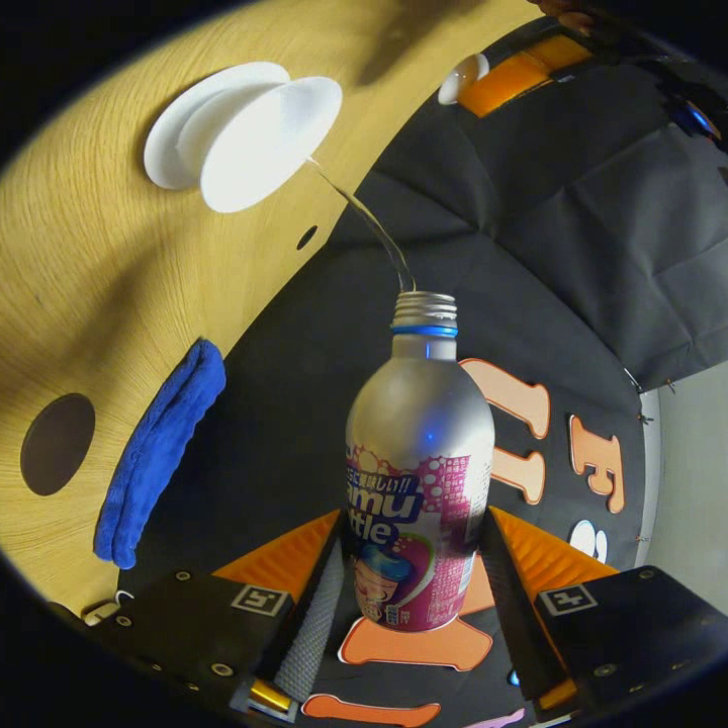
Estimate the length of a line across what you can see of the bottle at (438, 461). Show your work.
Real size: about 5.3 cm
Endpoints: (346, 460), (490, 462)
Size in the image = sqrt((490 - 346)^2 + (462 - 460)^2) = 144 px
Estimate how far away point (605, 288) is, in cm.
90.9
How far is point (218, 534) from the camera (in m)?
0.335
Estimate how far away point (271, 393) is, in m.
0.474
